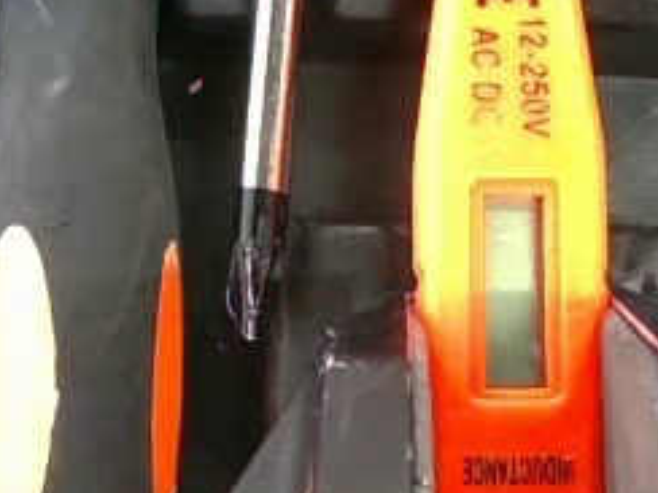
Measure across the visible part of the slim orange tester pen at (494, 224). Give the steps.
Actual size ≈ 1.7 cm
Edge pixels: (415, 226), (609, 222)
Size in pixels = √((609 - 415)² + (226 - 222)²) = 194 px
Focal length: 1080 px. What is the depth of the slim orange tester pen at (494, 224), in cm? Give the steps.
Depth = focal length × actual size / size in pixels = 1080 × 1.7 / 194 = 9.5 cm
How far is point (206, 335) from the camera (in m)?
0.118
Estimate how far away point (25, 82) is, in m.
0.107
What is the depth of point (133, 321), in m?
0.106
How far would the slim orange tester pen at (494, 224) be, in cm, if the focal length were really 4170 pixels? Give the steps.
Depth = focal length × actual size / size in pixels = 4170 × 1.7 / 194 = 36.5 cm
